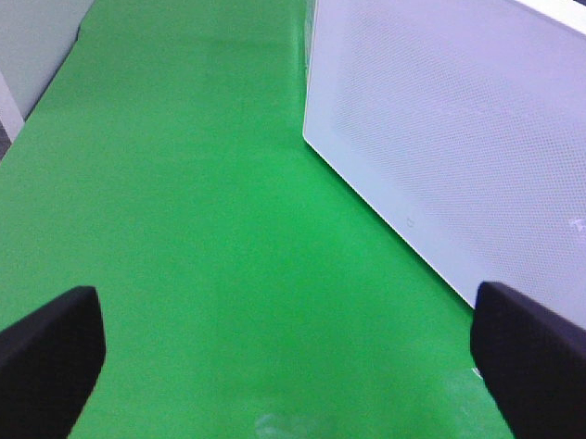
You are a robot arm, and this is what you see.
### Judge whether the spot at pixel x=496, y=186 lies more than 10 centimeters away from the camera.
yes

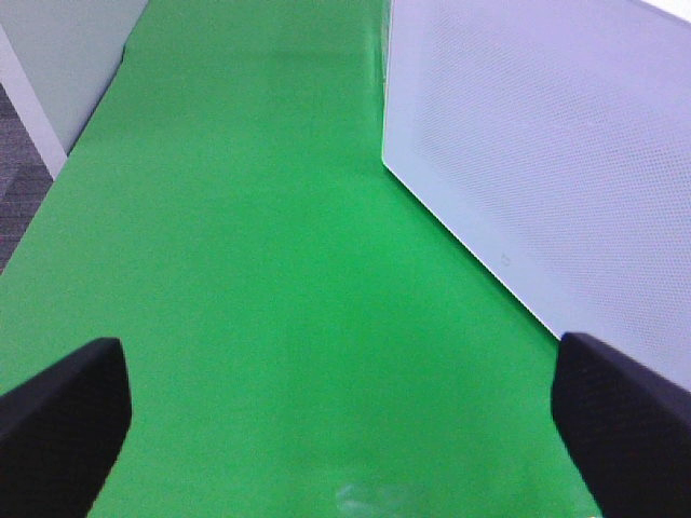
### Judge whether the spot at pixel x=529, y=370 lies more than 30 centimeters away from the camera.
yes

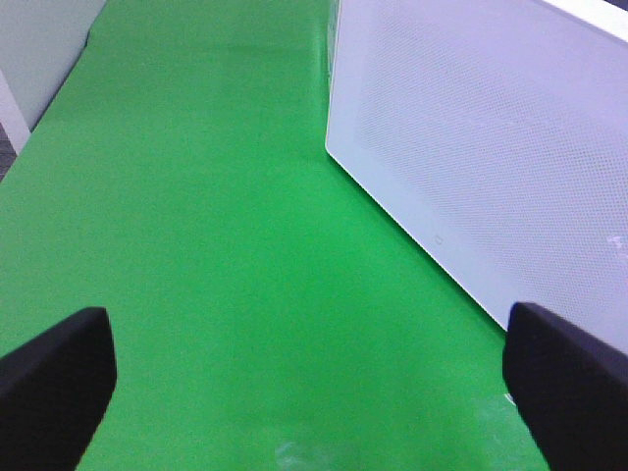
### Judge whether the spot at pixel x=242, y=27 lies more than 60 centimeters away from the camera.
yes

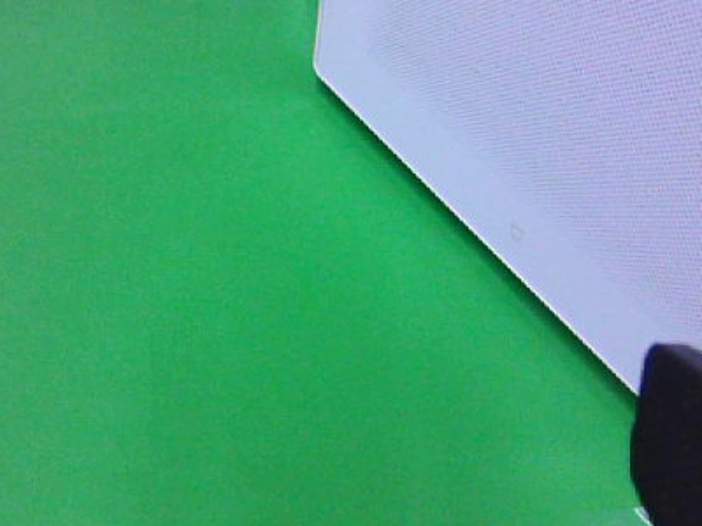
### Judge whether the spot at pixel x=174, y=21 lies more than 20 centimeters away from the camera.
yes

